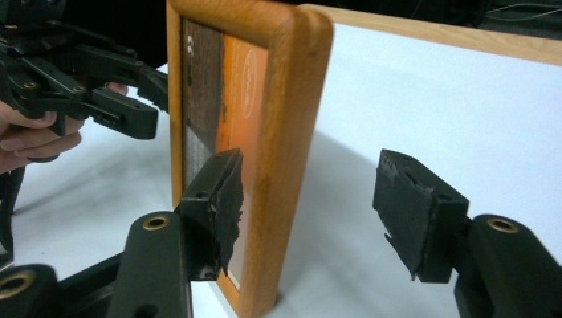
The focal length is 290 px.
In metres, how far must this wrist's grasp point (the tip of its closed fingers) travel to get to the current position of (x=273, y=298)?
0.095

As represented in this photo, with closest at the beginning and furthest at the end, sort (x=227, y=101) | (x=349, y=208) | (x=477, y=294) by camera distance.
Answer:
(x=477, y=294) → (x=227, y=101) → (x=349, y=208)

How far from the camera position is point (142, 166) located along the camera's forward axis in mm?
316

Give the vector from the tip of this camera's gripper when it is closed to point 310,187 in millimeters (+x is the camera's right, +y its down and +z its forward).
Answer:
(17, 18, 132)

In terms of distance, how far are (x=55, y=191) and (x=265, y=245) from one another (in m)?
0.306

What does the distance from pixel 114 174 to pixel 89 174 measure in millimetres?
37

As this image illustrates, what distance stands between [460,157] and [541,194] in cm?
5.5

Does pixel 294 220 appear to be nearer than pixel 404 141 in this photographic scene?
Yes

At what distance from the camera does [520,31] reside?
1395 millimetres

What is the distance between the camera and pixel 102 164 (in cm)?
33.5

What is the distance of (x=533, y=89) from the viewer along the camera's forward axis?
0.877 feet

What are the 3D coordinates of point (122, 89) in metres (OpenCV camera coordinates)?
(-0.137, -0.060, 0.249)

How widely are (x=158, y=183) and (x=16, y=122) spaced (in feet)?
0.396

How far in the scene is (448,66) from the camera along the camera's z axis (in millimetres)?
320

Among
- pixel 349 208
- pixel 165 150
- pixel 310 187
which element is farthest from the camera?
pixel 165 150

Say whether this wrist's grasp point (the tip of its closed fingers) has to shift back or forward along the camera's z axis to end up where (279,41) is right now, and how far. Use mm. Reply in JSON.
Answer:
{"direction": "back", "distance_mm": 31}

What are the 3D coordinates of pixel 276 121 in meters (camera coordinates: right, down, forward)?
(-0.001, -0.012, 0.091)

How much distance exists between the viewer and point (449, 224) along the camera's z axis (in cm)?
7.0

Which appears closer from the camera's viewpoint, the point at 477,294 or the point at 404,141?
the point at 477,294

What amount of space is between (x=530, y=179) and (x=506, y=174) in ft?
0.046

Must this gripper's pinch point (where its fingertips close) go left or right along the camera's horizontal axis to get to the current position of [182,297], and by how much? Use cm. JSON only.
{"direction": "left", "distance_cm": 2.5}

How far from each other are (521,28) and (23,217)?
6.439ft

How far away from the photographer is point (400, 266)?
0.602 feet

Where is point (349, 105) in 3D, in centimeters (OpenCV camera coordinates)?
(7.4, -5.7, 31.0)

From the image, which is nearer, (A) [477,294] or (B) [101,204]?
(A) [477,294]

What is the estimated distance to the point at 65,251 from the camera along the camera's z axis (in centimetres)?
25.5

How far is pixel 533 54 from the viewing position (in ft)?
1.080
